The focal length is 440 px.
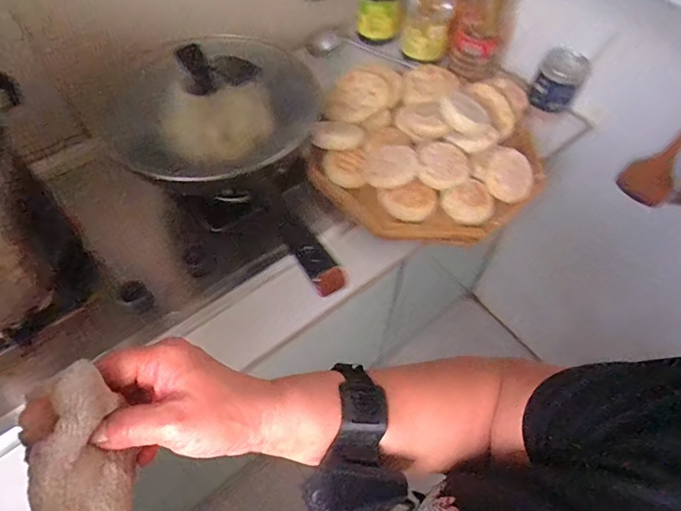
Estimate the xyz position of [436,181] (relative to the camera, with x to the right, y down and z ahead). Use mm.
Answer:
(150, -116, 690)

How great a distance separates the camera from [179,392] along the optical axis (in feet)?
0.866

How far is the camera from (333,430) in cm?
29.4

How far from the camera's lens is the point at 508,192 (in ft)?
2.299

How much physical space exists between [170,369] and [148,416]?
0.094 feet

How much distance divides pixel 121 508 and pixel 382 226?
0.515 metres

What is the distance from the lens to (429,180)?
27.23 inches

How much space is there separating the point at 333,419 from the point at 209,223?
20.55 inches

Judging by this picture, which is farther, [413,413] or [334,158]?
[334,158]

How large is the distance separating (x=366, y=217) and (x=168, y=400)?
1.571 ft

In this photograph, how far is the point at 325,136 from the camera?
732 millimetres

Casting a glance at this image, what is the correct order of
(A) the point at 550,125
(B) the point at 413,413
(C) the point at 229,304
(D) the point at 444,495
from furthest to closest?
(A) the point at 550,125 > (C) the point at 229,304 > (B) the point at 413,413 > (D) the point at 444,495

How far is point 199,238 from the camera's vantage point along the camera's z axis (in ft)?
2.475

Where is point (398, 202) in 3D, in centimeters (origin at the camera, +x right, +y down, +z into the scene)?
(9.0, -8.3, 68.6)

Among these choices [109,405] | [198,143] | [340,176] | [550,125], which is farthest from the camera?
[550,125]

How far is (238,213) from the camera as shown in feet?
2.409

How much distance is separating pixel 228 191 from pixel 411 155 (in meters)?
0.301

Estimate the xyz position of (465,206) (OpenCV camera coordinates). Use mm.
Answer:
(198, -77, 695)

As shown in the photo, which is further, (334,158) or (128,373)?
(334,158)

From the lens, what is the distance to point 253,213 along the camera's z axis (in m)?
0.732

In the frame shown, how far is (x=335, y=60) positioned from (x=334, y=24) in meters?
0.081

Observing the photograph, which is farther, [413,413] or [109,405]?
[413,413]

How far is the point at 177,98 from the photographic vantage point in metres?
0.634
